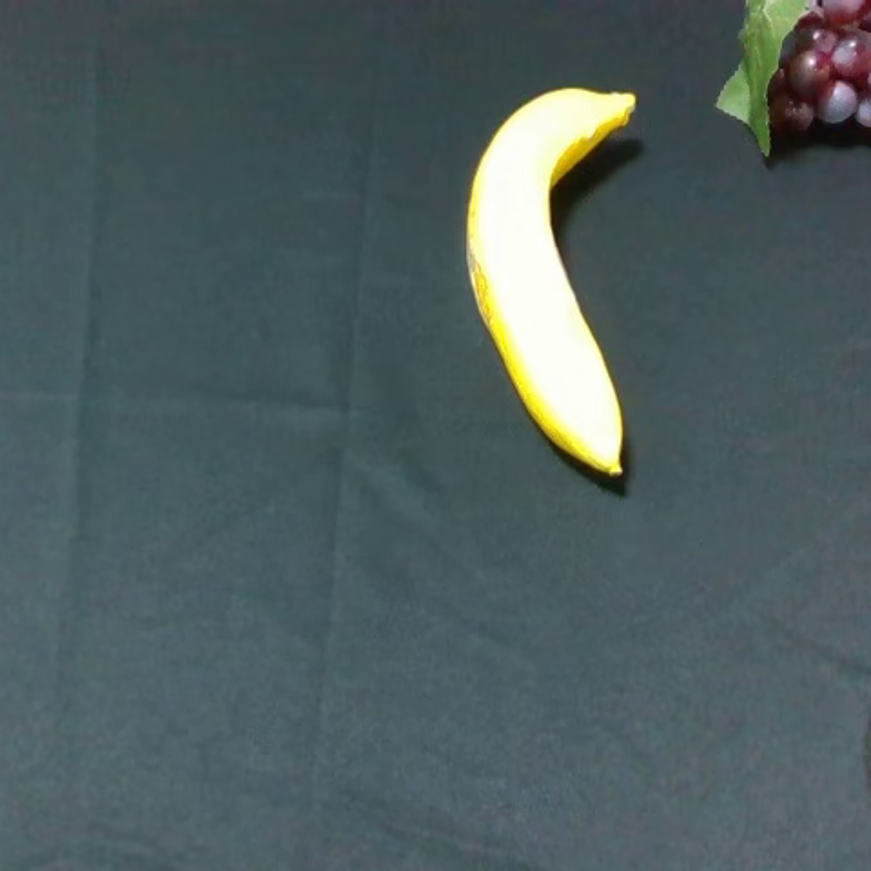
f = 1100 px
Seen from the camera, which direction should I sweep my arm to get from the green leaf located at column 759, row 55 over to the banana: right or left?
left
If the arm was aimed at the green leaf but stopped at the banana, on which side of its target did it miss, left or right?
left
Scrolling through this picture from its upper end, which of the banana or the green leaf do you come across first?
the green leaf
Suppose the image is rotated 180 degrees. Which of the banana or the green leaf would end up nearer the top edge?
the banana
